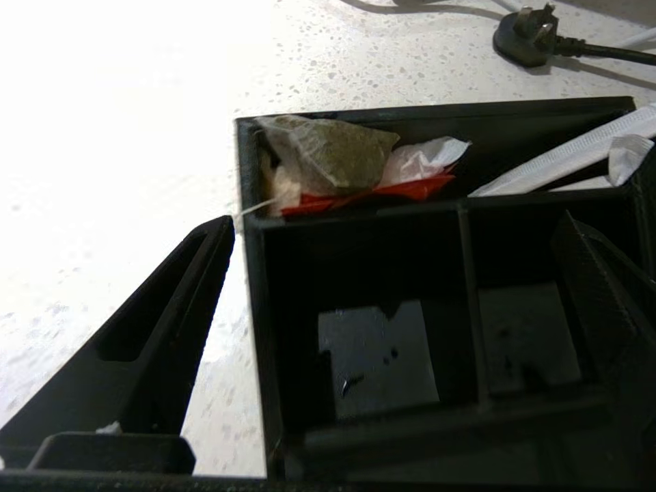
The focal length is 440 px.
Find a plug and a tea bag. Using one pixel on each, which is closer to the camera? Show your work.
Plug: pixel (525, 31), depth ≈ 27.7 cm
Tea bag: pixel (331, 154), depth ≈ 14.4 cm
Compare the depths: 14.4 < 27.7
Closer to the camera: tea bag
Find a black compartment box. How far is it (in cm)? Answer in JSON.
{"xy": [359, 342], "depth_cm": 22.0}
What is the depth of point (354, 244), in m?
0.180
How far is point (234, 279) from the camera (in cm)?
22.7
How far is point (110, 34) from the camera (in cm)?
25.9
